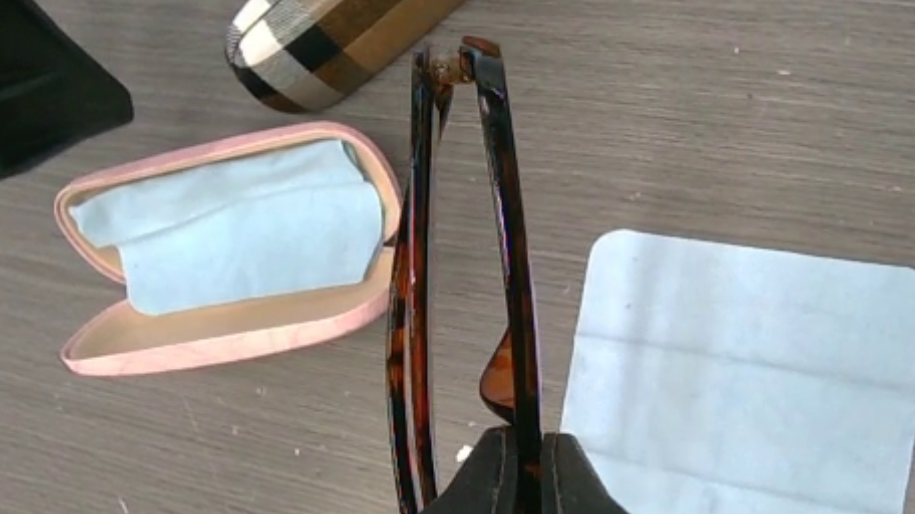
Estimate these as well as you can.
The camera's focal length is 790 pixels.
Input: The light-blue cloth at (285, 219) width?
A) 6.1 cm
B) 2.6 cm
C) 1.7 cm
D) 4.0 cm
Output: A
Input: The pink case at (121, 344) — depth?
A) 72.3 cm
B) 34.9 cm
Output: B
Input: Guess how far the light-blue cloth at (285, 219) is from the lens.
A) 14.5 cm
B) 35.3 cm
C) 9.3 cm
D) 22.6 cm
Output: B
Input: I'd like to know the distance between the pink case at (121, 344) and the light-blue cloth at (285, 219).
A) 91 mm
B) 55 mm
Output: A
